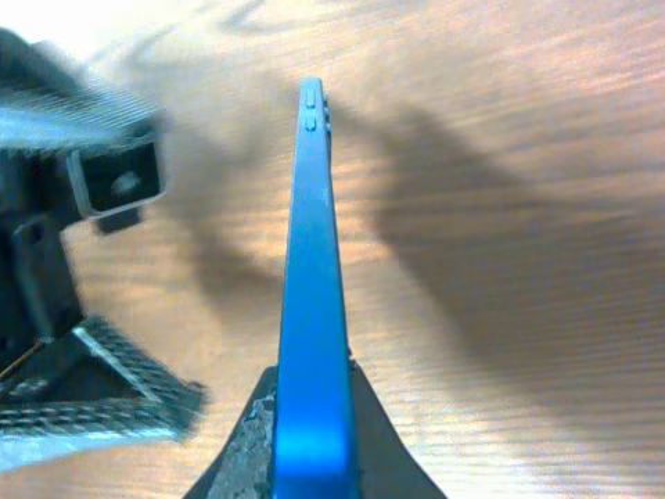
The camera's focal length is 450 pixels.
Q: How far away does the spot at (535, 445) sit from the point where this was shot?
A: Approximately 0.215 meters
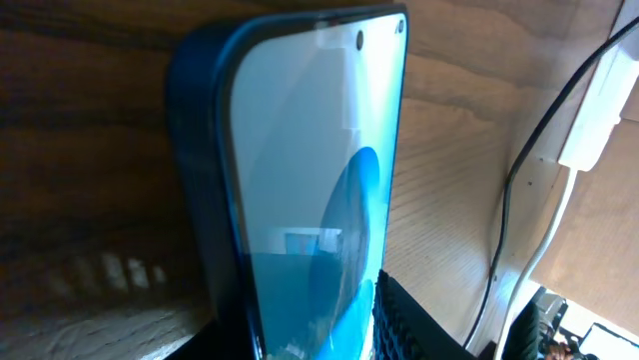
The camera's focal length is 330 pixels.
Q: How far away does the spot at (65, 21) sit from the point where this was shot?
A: Approximately 0.046 meters
